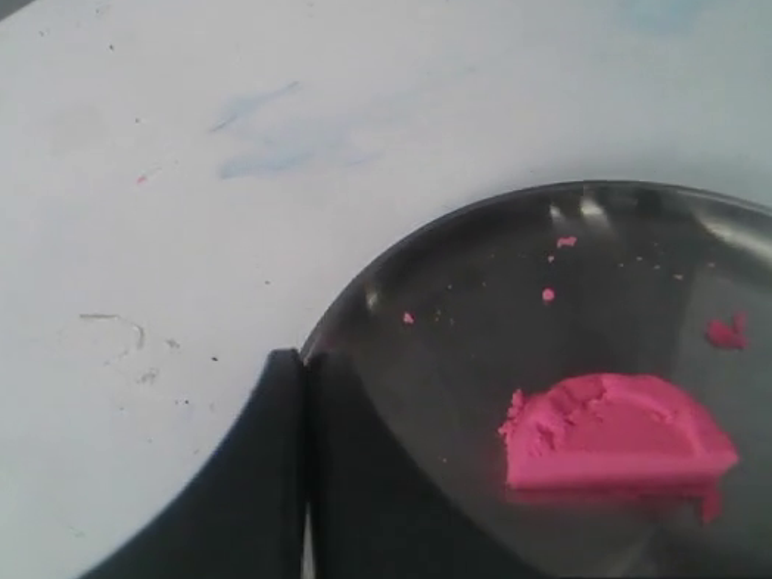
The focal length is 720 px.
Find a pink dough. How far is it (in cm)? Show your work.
Pixel: (603, 430)
Edge pixels: (616, 491), (622, 374)
Span in pixels = √((622 − 616)² + (491 − 374)²) = 117 px
Physical span ≈ 3.7 cm
Distance = focal length × physical span / span in pixels = 720 × 3.7 / 117 = 22.8 cm
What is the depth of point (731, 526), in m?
0.233
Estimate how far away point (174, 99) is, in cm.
39.4
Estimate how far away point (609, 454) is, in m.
0.235
